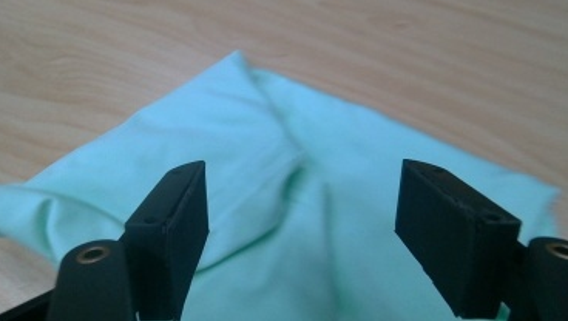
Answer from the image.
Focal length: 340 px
- Of the two, the spot at pixel column 23, row 43 and the folded mint-green cloth located at column 307, row 207, which one is farther back?
= spot at pixel column 23, row 43
- Camera distance of the spot at pixel column 113, row 159? (in cm) Leave out the unit.
= 18.0
- More than 8.2 cm between the camera and the spot at pixel column 3, row 167?
= Yes.
- Along the viewing direction, how far away is the spot at pixel column 150, row 310? (in cm) Leave out the unit.
= 6.9
- Could you estimate how far the spot at pixel column 73, row 50 is from the camera? (in cm) Leave out the unit.
= 22.7
